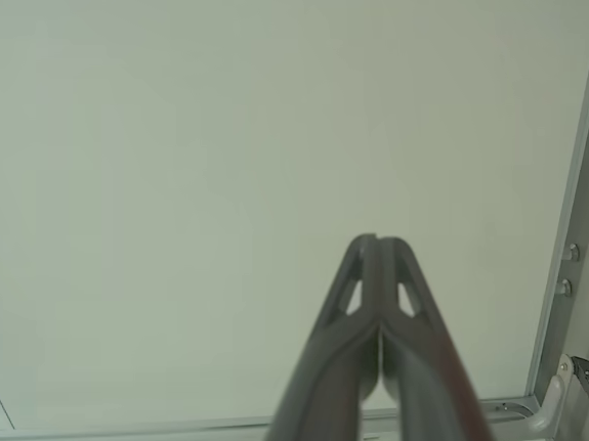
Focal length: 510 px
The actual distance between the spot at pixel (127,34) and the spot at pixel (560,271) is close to 37.9 inches.
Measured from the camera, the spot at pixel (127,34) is 31.1 inches away.
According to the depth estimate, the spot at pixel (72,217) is 37.0 inches from the camera.
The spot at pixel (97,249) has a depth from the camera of 38.1 inches.
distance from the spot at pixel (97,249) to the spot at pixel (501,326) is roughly 32.0 inches
